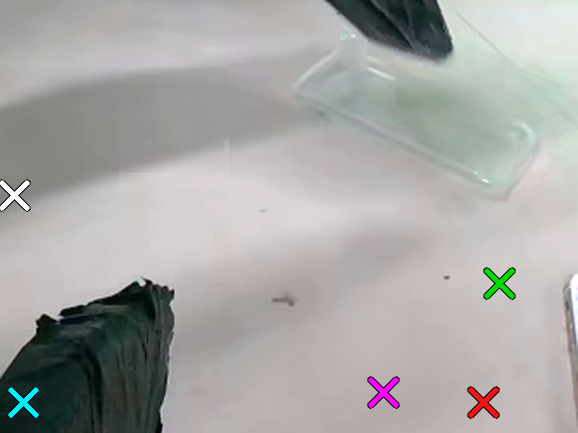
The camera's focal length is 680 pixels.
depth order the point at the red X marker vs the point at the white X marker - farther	The point at the white X marker
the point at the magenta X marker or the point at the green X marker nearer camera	The point at the magenta X marker
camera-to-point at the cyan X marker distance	0.07 m
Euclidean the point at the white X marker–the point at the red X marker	0.20 m
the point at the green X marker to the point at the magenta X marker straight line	0.07 m
